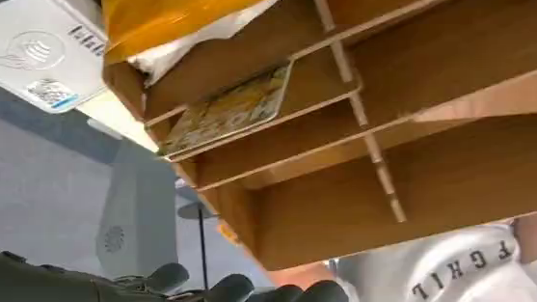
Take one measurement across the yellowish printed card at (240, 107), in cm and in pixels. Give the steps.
Physical span: about 5.7 cm
Edge pixels: (164, 141), (284, 89)
Span in pixels = sqrt((284 - 164)^2 + (141 - 89)^2) = 131 px
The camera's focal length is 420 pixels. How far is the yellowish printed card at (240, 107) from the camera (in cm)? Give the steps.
Depth = focal length * physical span / span in pixels = 420 * 5.7 / 131 = 18.3 cm
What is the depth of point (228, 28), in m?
0.195
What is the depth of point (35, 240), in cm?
289.5
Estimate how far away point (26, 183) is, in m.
2.089
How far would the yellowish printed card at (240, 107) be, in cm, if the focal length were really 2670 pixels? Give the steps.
Depth = focal length * physical span / span in pixels = 2670 * 5.7 / 131 = 116.2 cm
